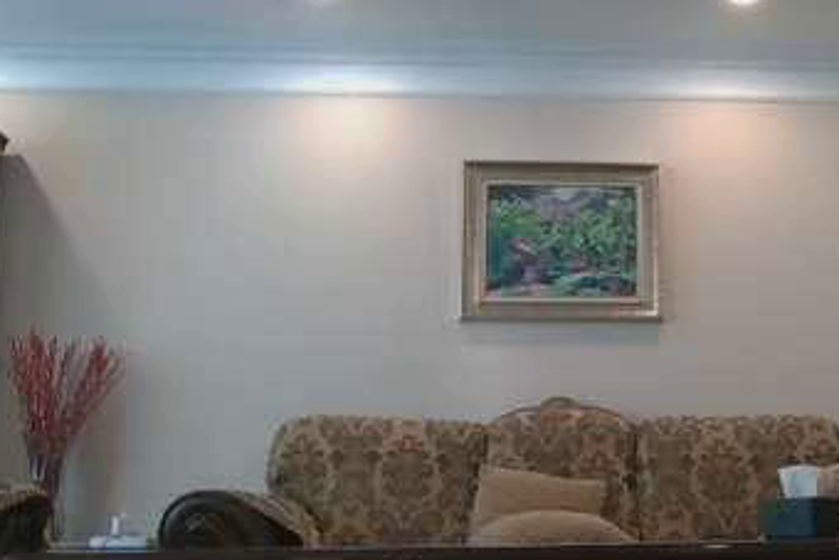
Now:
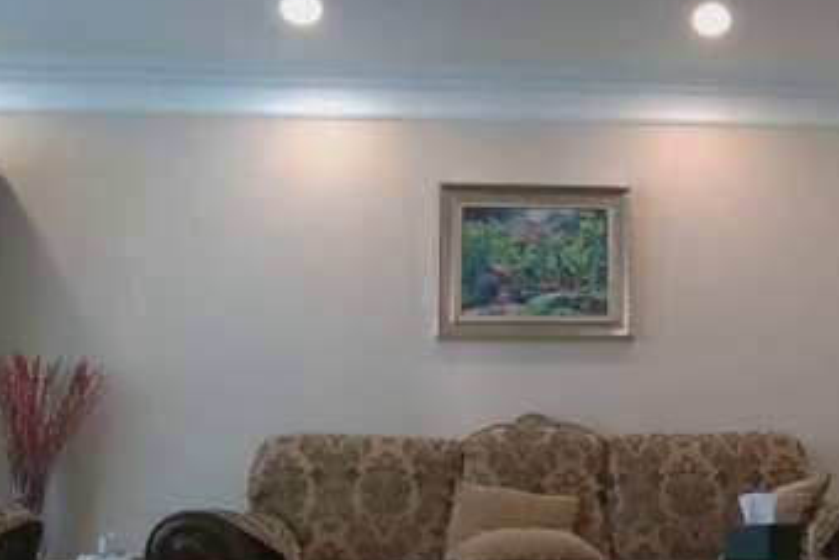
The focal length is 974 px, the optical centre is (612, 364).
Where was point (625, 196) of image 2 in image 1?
[654, 173]
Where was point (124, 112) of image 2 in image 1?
[144, 90]
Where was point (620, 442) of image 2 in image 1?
[650, 426]
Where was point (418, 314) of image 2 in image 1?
[441, 295]
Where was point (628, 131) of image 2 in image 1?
[657, 107]
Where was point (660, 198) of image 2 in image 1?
[690, 176]
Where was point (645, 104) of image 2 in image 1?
[675, 79]
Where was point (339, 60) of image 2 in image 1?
[360, 34]
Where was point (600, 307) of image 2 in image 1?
[629, 287]
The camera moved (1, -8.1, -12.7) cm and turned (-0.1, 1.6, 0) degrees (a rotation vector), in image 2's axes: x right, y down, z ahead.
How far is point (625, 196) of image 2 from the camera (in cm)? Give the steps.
In image 1: (654, 173)
Lens distortion: small
Corrected for the turn = (654, 173) rotated by (0.1, -1.6, 0) degrees = (627, 171)
Parallax in y = 171 - 196 = -25 px
Pixels from centre = 171 - 364 = -193 px
Depth = (focal length × move down - pixels from centre × move ahead) / parallax = (974 × (-8.1) - (-193) × (-12.7)) / (-25) = (-7889.4 - 2451.1) / (-25) = -10340.5 / (-25) = 413.6 cm
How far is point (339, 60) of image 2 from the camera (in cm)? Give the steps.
In image 1: (360, 34)
Lens distortion: small
Corrected for the turn = (360, 34) rotated by (0.1, -1.6, 0) degrees = (331, 30)
Parallax in y = 30 - 60 = -30 px
Pixels from centre = 30 - 364 = -334 px
Depth = (focal length × move down - pixels from centre × move ahead) / parallax = (974 × (-8.1) - (-334) × (-12.7)) / (-30) = (-7889.4 - 4241.8) / (-30) = -12131.2 / (-30) = 404.4 cm
